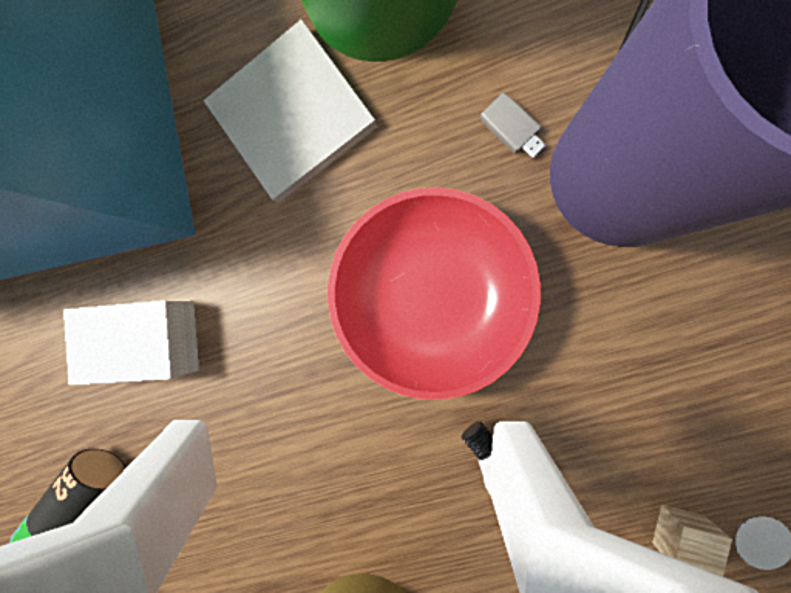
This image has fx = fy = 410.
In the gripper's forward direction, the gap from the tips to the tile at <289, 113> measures thirteen centimetres.
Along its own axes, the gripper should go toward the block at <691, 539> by twelve centimetres right and eight centimetres down.
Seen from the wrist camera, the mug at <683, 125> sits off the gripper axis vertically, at seven centimetres up.
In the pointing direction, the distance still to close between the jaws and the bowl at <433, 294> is ten centimetres.
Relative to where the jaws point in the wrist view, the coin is nine centimetres down.
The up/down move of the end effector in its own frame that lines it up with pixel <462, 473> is seven centimetres down.
